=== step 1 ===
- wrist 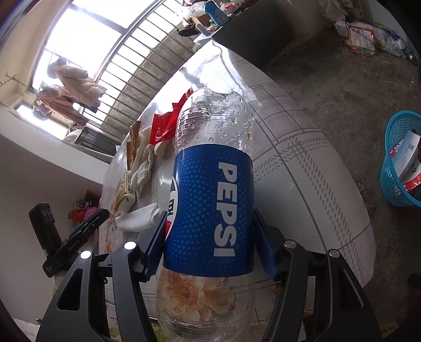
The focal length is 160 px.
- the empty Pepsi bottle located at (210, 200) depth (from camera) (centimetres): 8.5
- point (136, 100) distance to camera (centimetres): 214.3
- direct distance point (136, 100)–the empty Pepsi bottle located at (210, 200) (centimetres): 260.3
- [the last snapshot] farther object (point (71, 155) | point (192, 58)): point (71, 155)
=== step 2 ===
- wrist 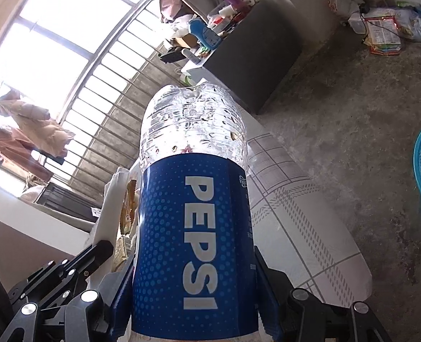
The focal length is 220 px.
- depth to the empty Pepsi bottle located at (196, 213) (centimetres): 8.8
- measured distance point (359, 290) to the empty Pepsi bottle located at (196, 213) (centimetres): 14.3
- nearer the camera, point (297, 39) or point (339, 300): point (339, 300)
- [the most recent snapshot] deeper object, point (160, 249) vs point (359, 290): point (359, 290)
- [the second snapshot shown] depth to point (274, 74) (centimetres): 114.5
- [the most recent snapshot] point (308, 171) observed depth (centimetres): 77.8
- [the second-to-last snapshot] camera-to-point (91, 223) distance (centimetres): 20.6
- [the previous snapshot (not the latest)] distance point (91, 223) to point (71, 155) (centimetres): 143.7
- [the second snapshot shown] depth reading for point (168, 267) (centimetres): 7.7
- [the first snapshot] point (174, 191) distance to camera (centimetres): 9.7
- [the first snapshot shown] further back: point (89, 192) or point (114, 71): point (114, 71)
